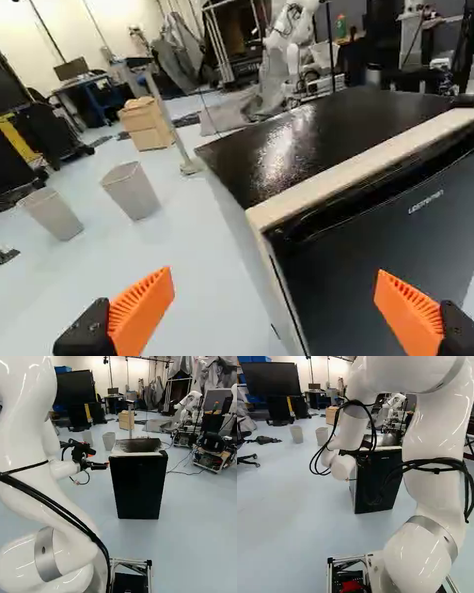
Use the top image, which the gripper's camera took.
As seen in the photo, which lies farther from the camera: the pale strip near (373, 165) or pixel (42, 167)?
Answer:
pixel (42, 167)
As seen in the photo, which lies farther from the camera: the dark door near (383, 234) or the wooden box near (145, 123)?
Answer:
wooden box
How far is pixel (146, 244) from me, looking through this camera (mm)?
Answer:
1812
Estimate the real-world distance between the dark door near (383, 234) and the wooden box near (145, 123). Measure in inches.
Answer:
134.9
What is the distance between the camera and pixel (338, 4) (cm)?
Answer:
296.5
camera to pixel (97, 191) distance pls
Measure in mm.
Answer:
3055
